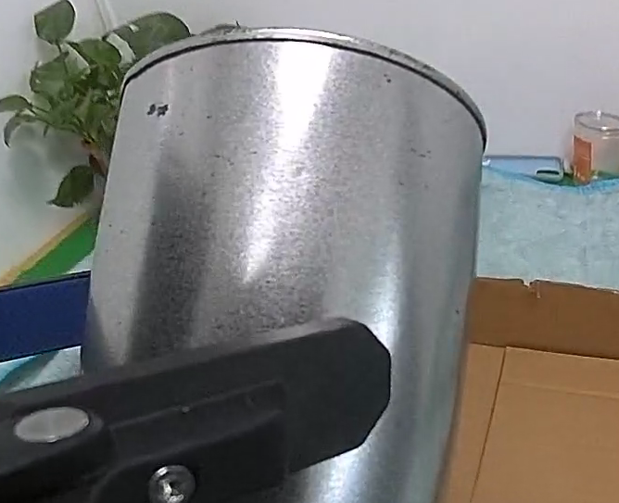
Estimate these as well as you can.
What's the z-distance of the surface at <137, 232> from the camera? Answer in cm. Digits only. 9.6
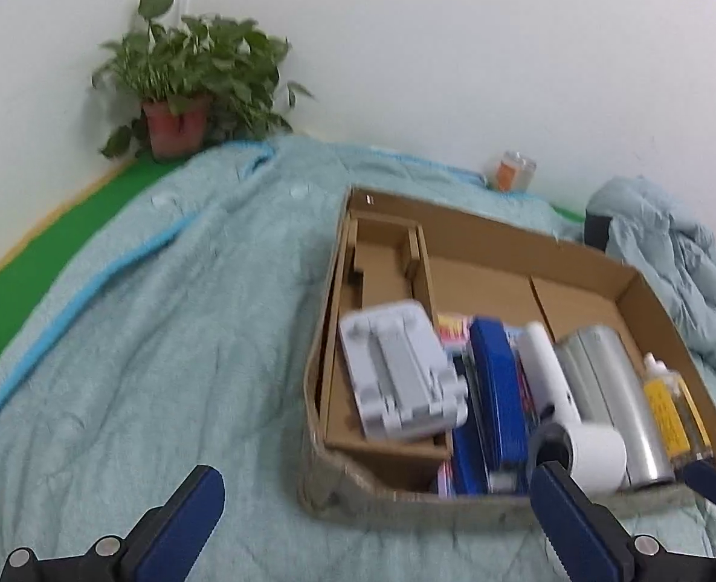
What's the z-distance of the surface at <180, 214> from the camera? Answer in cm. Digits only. 42.5
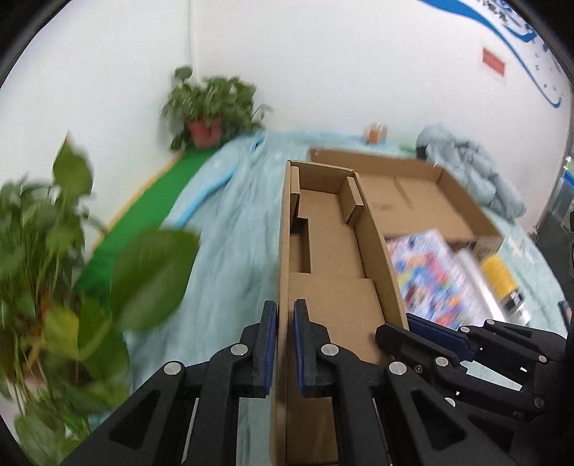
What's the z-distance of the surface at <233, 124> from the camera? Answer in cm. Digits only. 84.4
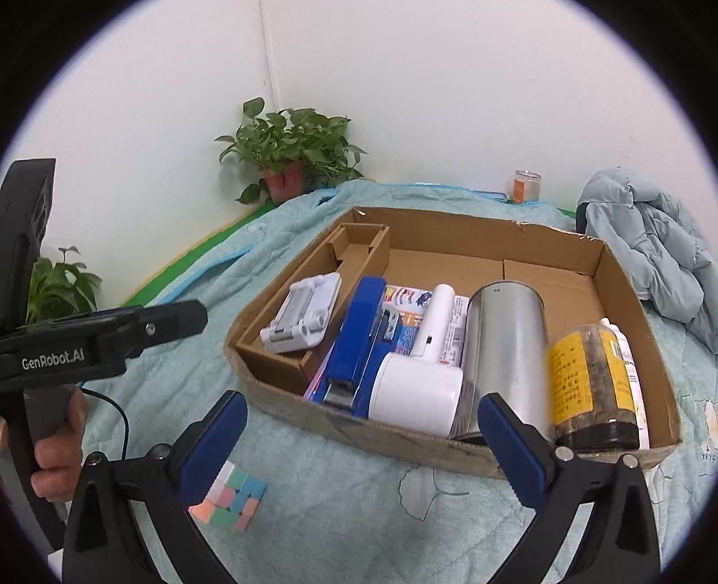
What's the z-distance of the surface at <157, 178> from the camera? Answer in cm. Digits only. 51.9
